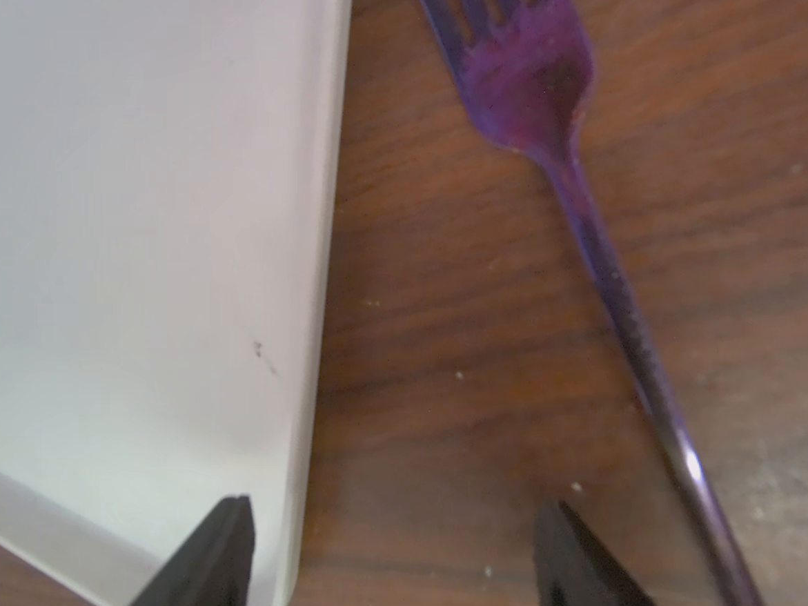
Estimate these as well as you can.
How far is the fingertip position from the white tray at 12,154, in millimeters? 153 mm
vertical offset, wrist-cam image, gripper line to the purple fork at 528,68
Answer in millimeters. Up 76 mm
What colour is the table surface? The table surface is brown.
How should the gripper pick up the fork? Close the fingers across the narrow handle, staying clear of the tray and not pressing hard into the table.
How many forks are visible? There is one fork visible.
